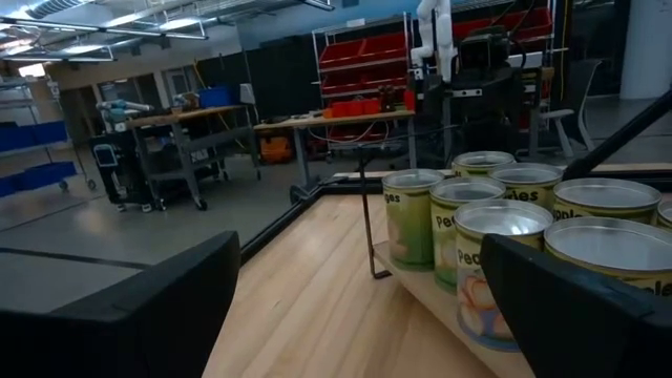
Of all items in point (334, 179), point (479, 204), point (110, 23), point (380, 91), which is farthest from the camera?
point (110, 23)

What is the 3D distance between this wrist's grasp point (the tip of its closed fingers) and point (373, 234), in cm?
48.5

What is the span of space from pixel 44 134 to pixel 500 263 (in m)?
5.79

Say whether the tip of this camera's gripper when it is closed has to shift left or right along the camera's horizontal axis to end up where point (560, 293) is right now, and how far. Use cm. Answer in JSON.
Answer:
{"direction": "right", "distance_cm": 4.1}

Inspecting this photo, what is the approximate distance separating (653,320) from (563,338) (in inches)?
0.86

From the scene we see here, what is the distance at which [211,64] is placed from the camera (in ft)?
17.15

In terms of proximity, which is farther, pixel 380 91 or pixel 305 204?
pixel 380 91

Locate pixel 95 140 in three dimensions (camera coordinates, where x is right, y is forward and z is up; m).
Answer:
(-2.705, 3.744, 0.579)

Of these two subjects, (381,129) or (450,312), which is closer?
(450,312)

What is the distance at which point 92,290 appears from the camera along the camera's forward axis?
2.33 m

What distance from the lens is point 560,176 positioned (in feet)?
1.03

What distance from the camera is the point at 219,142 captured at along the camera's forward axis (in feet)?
13.02

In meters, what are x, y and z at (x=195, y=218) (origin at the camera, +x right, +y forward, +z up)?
(-1.451, 3.457, -0.272)

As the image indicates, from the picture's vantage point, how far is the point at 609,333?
6.5 centimetres

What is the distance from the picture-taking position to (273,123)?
3847mm

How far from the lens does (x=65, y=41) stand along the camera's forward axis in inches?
199.62

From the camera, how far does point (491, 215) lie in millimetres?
264

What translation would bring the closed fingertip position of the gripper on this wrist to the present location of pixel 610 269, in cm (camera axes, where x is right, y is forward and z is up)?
(13.3, 6.7, -2.1)

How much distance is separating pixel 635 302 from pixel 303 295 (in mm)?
409

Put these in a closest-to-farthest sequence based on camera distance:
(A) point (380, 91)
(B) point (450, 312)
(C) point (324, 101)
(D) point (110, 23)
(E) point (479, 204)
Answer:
(E) point (479, 204)
(B) point (450, 312)
(A) point (380, 91)
(C) point (324, 101)
(D) point (110, 23)

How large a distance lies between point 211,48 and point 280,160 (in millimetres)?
2213

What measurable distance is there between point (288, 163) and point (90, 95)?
10.629 feet

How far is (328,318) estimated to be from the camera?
1.291ft

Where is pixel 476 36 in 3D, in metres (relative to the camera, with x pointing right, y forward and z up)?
(0.211, 0.516, 0.238)

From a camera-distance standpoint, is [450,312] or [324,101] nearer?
[450,312]

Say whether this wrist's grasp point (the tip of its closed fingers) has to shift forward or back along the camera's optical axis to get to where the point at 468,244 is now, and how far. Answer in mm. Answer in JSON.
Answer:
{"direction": "forward", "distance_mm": 139}

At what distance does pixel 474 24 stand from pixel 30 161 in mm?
5756
